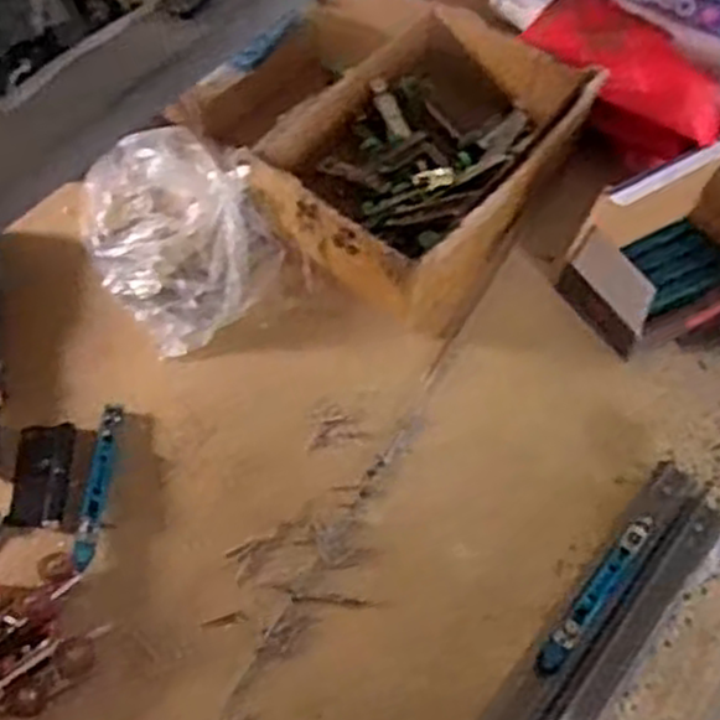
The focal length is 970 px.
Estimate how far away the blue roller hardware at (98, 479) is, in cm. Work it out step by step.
Edge pixels: (115, 404), (78, 573)
Physical span ≈ 14.8 cm
Span in the image = √((115 - 78)² + (573 - 404)²) = 173 px
Depth = focal length · physical span / span in the image = 970 · 14.8 / 173 = 83.0 cm
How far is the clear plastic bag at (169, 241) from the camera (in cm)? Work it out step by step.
Edge pixels: (107, 151), (244, 313)
Physical span ≈ 20.8 cm
Span in the image = √((244 - 107)² + (313 - 151)²) = 212 px
Depth = focal length · physical span / span in the image = 970 · 20.8 / 212 = 95.2 cm
